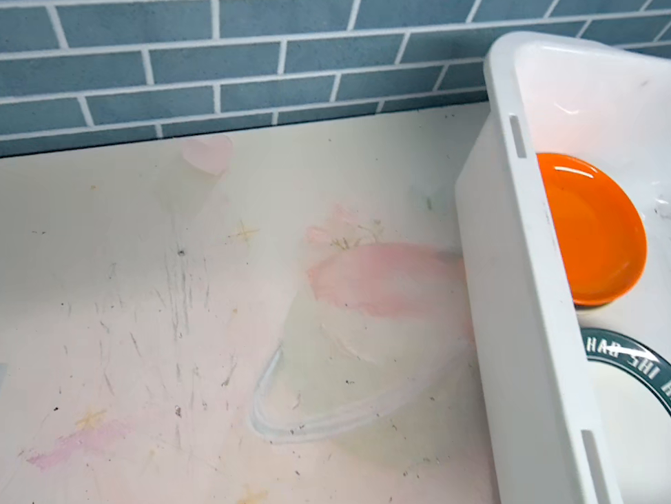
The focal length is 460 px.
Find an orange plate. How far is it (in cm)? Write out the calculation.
Position in the image: (591, 232)
Edges: (581, 160), (618, 298)
Size in the image = √((618 - 581)² + (298 - 160)²) = 143 px
Physical size ≈ 13.3 cm
Distance from the camera = focal length · physical size / size in the image = 460 · 13.3 / 143 = 42.8 cm
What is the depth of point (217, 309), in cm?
40.5
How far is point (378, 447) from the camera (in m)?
0.37
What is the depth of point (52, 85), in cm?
40.4
